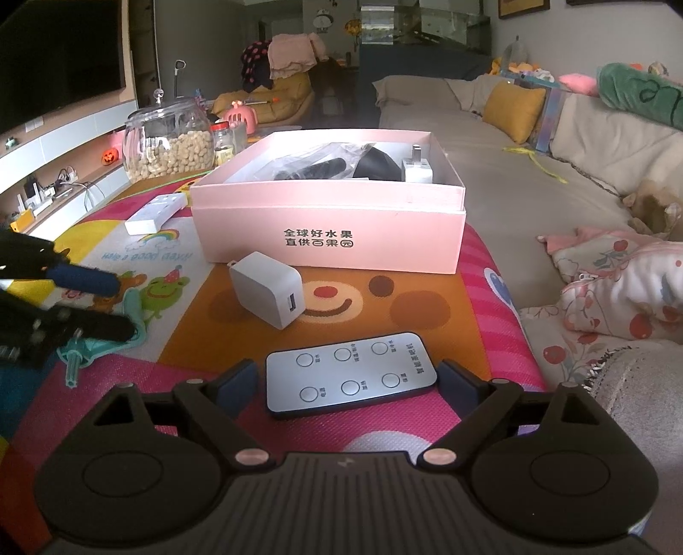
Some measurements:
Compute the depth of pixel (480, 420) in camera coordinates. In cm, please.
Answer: Roughly 6.9 centimeters.
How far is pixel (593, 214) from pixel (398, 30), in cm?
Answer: They're about 221.2 centimeters apart.
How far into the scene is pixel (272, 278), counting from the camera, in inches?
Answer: Pixel (272, 278) sits about 7.0 inches away.
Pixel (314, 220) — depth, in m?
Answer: That's 0.213 meters.
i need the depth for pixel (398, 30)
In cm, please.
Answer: 177.9 centimeters.
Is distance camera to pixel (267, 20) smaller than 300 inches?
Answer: Yes
